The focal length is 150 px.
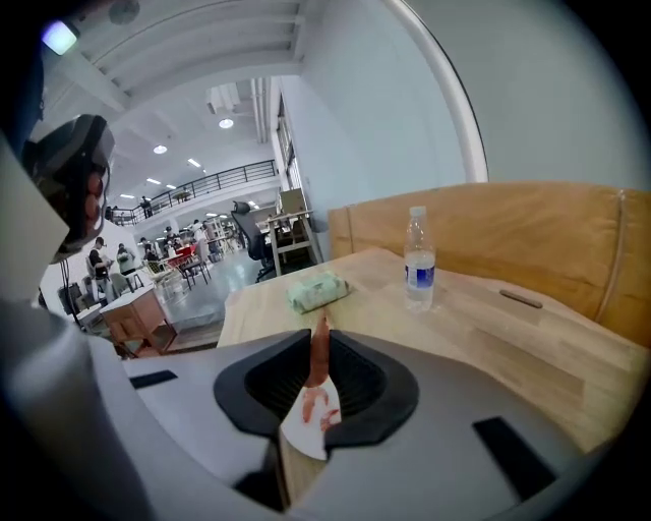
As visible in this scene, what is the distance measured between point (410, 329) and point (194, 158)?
8.243m

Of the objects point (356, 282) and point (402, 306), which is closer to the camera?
point (402, 306)

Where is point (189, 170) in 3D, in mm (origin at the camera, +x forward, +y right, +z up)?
(4841, -5765, 3695)

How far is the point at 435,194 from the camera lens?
45.2cm

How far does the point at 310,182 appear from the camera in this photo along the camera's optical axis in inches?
78.61

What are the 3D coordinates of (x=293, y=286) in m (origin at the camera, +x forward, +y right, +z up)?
(0.452, -0.091, -0.092)

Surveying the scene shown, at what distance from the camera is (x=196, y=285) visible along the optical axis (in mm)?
2570

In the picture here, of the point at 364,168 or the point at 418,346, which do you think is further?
the point at 364,168

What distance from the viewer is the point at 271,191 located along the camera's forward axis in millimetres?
6311

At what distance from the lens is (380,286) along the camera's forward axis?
455 millimetres

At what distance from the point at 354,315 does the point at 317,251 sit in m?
1.285

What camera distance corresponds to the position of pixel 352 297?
0.434 metres

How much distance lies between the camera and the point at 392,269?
0.549 metres

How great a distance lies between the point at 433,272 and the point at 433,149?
0.476 metres

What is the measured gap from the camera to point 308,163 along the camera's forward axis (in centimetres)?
185.8

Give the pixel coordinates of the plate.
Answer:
(301, 432)

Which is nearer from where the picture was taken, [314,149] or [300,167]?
[314,149]

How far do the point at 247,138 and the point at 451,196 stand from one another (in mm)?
7544
